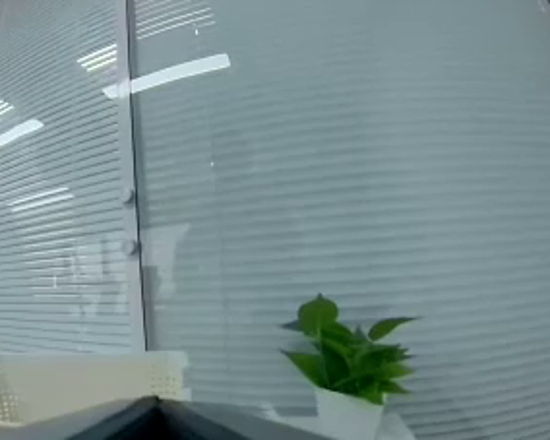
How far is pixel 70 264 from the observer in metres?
0.524

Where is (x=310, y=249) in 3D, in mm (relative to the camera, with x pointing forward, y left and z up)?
(526, -63, -50)

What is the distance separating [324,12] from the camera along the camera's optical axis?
1.939 feet

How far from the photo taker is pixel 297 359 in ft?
1.310

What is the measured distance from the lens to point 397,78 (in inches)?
22.23

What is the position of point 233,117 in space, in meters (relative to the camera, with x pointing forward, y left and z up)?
(0.564, 0.073, 0.200)

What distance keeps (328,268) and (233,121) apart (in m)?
0.323

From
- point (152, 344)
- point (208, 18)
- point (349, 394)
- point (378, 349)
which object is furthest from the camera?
point (208, 18)

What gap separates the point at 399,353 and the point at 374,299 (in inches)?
5.09

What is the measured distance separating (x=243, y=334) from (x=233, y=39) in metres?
0.596

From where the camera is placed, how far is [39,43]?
0.627 meters

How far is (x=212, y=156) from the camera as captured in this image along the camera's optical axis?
1.819ft

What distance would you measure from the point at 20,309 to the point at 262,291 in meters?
0.601

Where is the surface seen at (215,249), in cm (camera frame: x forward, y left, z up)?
(53.0, 10.6, -5.3)

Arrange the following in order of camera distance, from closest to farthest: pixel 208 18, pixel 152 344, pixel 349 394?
1. pixel 349 394
2. pixel 152 344
3. pixel 208 18

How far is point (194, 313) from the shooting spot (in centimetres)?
51.3

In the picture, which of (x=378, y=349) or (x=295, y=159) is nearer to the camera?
(x=378, y=349)

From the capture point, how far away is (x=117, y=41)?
0.599m

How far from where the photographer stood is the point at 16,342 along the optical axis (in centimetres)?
49.8

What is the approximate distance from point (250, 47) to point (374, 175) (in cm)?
35.0

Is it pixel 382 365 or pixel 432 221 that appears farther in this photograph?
pixel 432 221

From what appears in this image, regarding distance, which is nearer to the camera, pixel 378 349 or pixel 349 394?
pixel 349 394

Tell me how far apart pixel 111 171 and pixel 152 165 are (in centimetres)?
9.5
